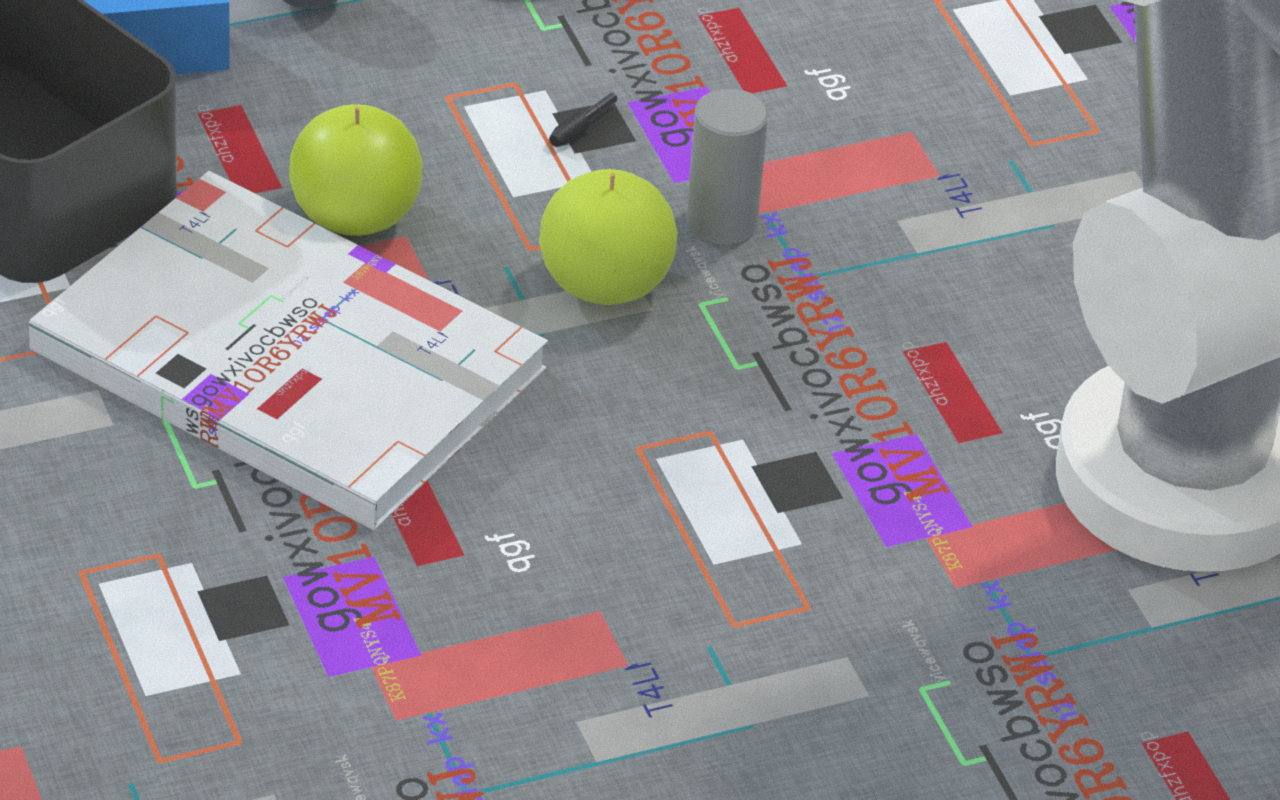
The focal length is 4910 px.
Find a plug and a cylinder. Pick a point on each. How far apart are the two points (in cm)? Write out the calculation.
Plug: pixel (579, 122), depth ≈ 280.8 cm
Cylinder: pixel (726, 166), depth ≈ 271.3 cm
Difference across the image ≈ 8.7 cm
Depth difference = 280.8 - 271.3 = 9.5 cm
Total distance = √(difference across the image² + depth difference²) = √(8.7² + 9.5²) = 12.9 cm
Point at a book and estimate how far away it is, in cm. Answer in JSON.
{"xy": [289, 348], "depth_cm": 264.0}
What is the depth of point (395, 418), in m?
2.60
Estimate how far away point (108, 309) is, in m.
2.65
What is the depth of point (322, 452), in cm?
258.2
